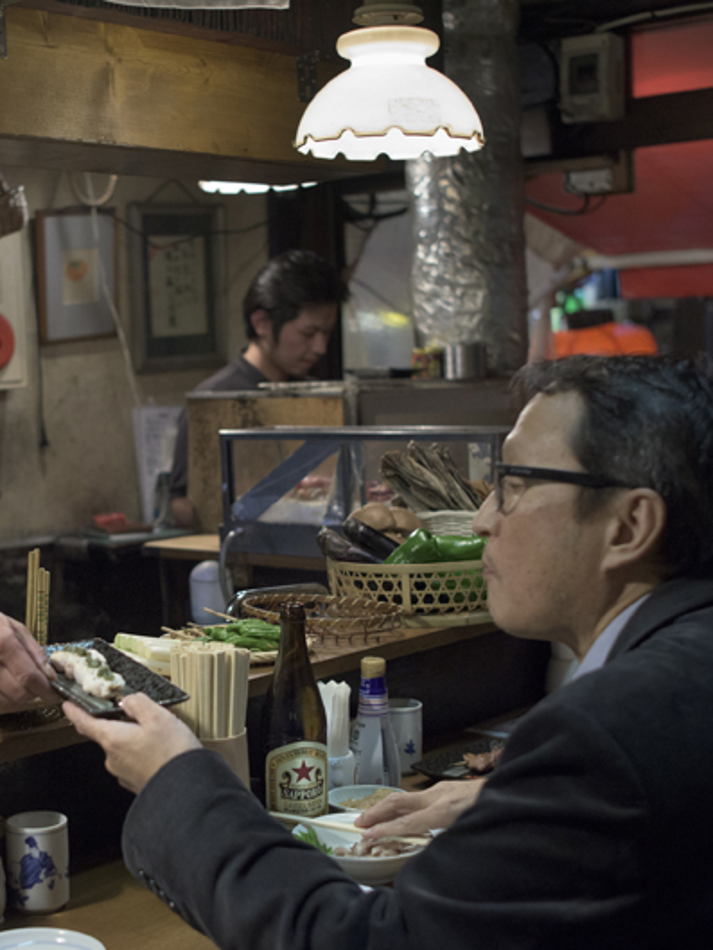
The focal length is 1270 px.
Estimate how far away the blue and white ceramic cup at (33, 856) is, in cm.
188.2
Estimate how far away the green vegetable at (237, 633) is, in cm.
237.7
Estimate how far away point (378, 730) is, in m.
2.340
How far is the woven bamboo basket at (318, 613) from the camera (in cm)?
259.4
